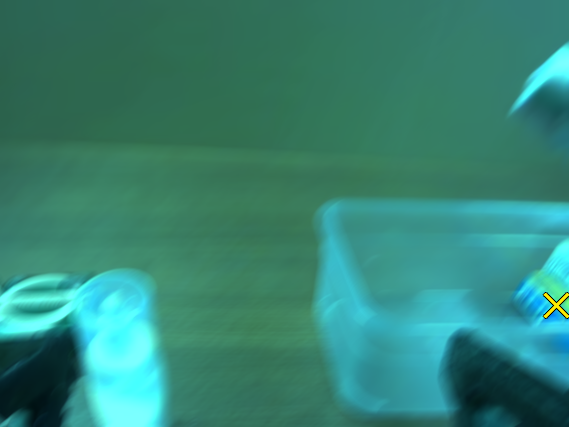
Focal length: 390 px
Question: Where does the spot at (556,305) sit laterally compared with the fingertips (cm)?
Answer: 24.9 cm right

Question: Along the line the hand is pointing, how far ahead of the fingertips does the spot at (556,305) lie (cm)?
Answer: roughly 18.6 cm

